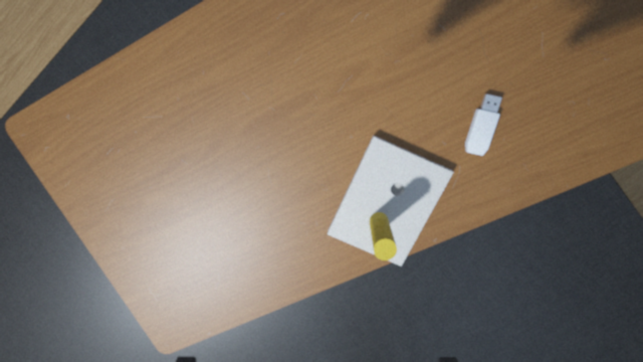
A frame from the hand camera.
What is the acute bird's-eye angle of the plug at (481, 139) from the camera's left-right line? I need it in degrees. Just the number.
78

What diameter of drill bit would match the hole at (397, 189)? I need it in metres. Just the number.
0.011

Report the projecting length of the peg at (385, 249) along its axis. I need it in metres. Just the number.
0.054

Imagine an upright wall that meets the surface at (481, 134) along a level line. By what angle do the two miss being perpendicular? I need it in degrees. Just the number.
0

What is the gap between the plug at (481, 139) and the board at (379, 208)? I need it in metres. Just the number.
0.019

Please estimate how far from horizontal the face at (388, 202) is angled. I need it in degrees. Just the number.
0

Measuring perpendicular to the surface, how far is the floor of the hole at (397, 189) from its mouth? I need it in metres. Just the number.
0.007

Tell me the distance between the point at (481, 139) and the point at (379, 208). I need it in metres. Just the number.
0.096

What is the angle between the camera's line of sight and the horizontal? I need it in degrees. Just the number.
75

